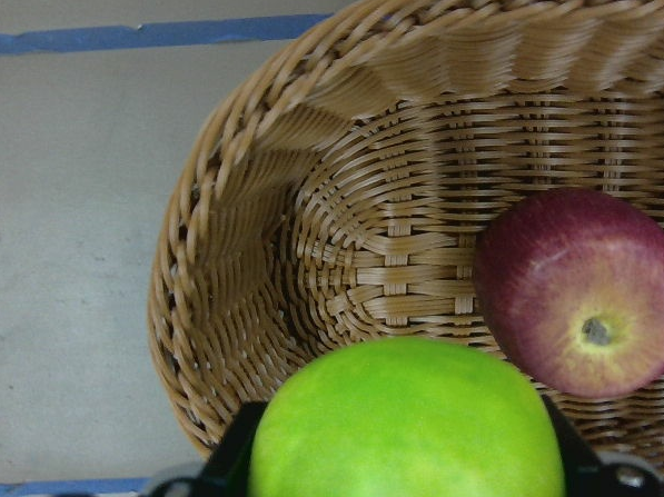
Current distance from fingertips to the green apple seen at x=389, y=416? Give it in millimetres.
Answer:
54 mm.
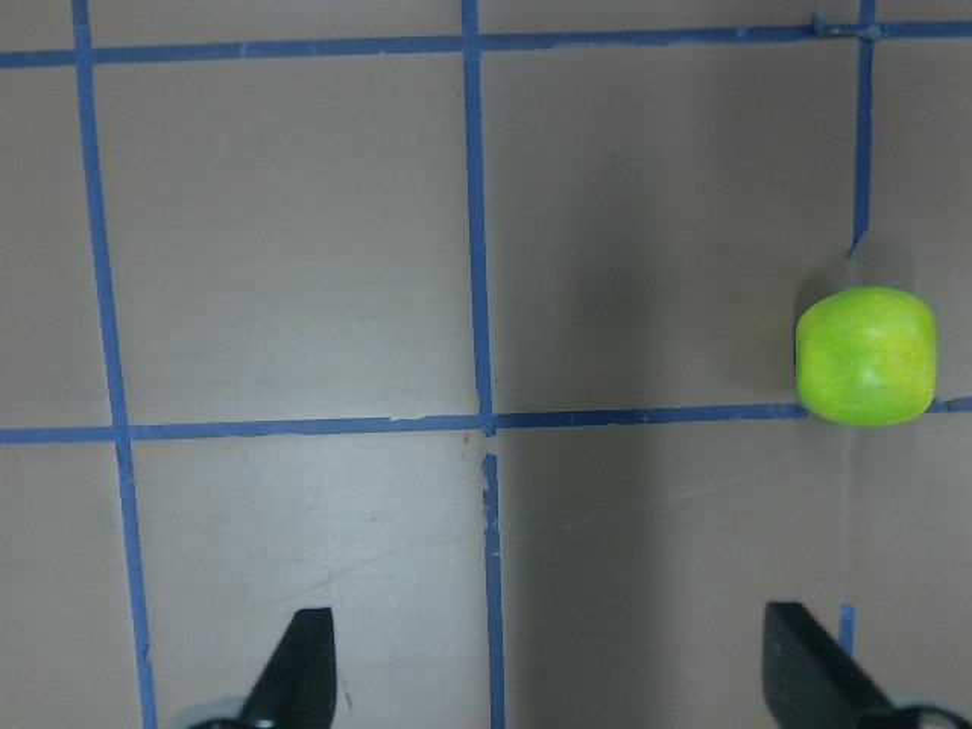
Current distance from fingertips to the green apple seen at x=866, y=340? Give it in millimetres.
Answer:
311 mm.
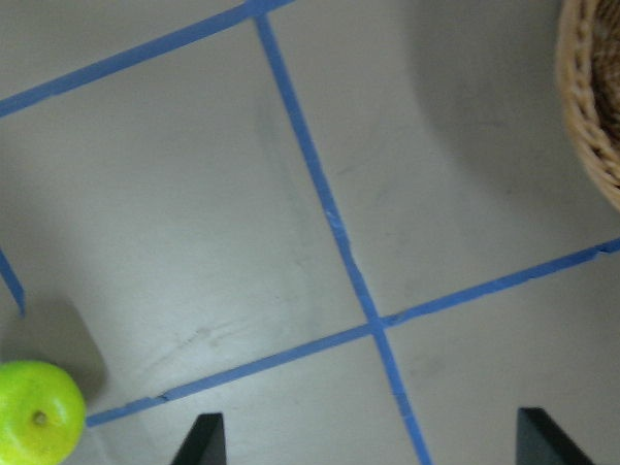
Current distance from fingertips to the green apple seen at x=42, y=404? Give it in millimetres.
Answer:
275 mm.
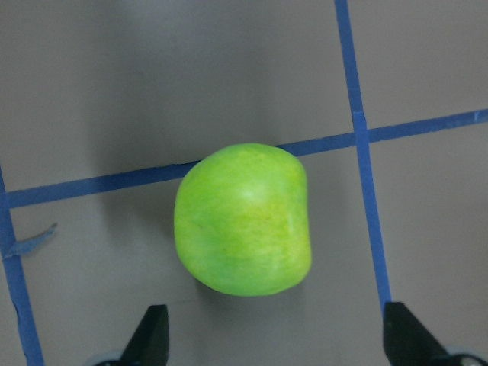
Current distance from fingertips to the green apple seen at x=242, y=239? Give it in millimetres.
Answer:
35 mm.
